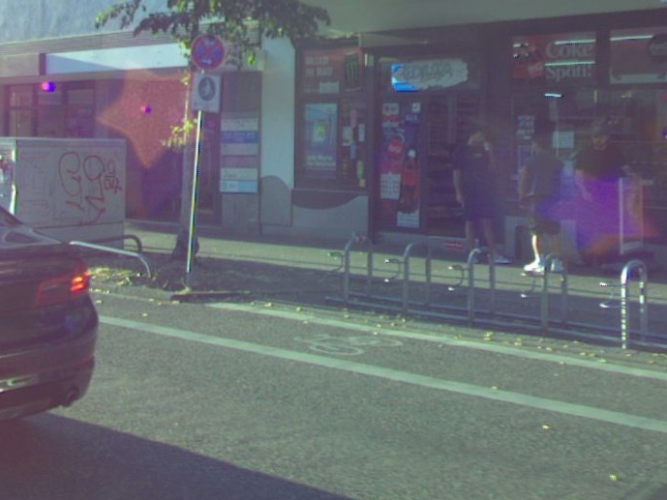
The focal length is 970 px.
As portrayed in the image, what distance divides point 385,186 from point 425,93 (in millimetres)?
1542

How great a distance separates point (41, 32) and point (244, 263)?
9682mm

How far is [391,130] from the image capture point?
14891mm

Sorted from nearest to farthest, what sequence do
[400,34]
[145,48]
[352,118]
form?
[400,34] → [352,118] → [145,48]

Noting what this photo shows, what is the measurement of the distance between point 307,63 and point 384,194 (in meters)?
2.54

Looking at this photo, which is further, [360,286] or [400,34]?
[400,34]

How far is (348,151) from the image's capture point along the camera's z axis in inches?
626

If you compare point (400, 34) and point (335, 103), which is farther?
point (335, 103)

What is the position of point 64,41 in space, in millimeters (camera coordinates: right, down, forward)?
(-5578, -4163, 19293)

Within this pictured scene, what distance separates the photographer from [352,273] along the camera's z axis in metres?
12.1

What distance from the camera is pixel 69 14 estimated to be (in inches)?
752

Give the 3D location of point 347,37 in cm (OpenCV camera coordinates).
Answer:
(21, -328, 1517)

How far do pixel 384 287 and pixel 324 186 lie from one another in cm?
432

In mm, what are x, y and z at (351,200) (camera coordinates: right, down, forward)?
(279, -756, 15323)

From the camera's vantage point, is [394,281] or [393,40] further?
[393,40]

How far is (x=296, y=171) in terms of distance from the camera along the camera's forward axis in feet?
52.4

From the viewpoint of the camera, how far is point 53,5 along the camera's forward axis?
1943 centimetres

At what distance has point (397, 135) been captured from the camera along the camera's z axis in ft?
49.0

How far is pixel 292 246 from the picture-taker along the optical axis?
594 inches

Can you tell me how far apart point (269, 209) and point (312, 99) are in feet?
6.54

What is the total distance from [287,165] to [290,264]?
3551 millimetres

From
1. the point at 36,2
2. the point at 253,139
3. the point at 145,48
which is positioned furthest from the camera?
the point at 36,2

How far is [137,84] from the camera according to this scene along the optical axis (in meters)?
19.2
